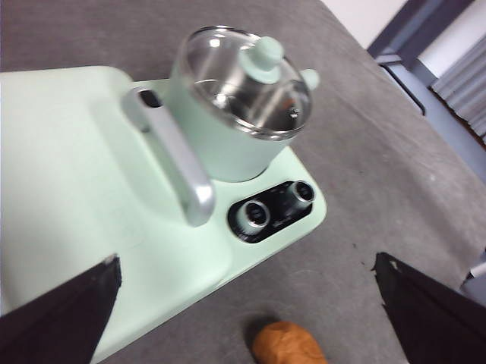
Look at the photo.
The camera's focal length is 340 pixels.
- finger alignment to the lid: Left 3 millimeters; up 45 millimeters.
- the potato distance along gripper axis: 165 millimeters.
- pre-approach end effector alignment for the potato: Right 39 millimeters; down 203 millimeters.
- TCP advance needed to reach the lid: 272 millimeters.
